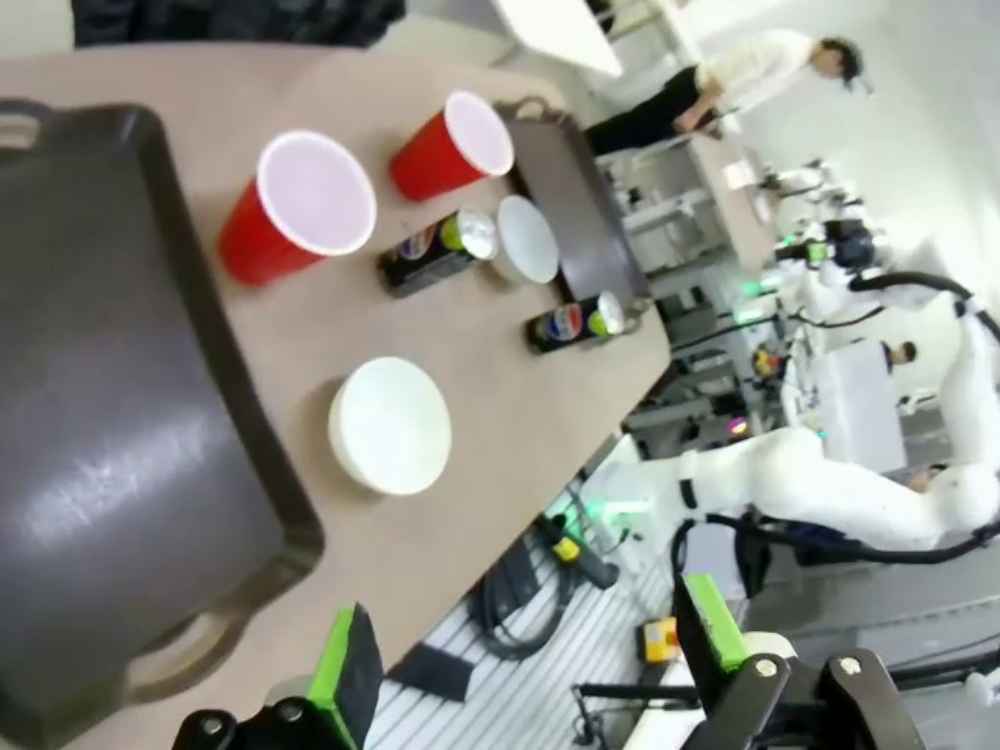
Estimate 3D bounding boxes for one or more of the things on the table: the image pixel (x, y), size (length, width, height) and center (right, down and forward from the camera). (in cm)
- red plastic cup: [308, 200]; [9.6, 9.5, 10.5]; [-16.7, -11.7, 40.1] cm

